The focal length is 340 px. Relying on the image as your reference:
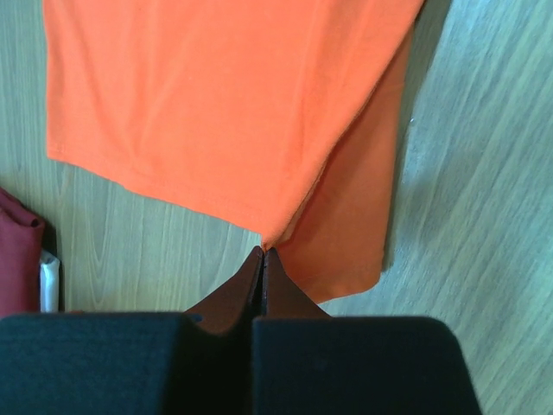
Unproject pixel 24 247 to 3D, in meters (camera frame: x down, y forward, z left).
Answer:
(0.039, 0.366, 0.278)

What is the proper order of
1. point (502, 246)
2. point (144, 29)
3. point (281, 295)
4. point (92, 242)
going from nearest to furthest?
point (281, 295), point (502, 246), point (144, 29), point (92, 242)

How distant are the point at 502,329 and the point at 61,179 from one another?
16.15 inches

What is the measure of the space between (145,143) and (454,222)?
23.2 centimetres

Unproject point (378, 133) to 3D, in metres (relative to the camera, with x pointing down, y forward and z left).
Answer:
(-0.041, 0.177, -0.052)

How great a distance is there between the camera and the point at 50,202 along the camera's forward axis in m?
0.39

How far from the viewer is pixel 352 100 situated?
0.580 ft

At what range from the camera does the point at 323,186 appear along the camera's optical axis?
19.1 cm

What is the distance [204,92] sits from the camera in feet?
0.77

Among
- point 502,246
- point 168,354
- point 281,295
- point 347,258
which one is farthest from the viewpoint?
point 347,258

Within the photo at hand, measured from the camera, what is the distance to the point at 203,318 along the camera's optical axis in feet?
0.24

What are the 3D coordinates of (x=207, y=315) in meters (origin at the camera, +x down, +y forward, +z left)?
(0.023, 0.076, 0.016)

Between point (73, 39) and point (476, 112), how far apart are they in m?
0.33

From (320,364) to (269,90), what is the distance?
0.646ft

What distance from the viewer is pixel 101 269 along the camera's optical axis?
0.36 m

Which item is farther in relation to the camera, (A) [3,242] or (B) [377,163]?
(A) [3,242]

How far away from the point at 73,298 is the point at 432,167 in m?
0.43

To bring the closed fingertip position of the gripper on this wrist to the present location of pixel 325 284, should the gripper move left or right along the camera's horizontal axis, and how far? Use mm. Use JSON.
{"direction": "right", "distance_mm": 35}

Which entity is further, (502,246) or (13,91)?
(13,91)

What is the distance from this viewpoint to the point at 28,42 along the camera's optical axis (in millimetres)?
341

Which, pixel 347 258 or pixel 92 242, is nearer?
pixel 347 258

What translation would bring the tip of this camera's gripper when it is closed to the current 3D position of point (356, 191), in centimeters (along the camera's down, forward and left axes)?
(-3.0, 3.9, -4.9)

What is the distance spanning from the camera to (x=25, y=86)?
14.31 inches

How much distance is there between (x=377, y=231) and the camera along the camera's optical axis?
0.19 m

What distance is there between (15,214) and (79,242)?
0.288 feet

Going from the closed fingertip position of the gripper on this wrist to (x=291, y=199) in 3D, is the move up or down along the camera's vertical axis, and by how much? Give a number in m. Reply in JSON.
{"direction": "up", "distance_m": 0.026}

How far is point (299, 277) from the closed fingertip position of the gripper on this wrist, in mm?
57
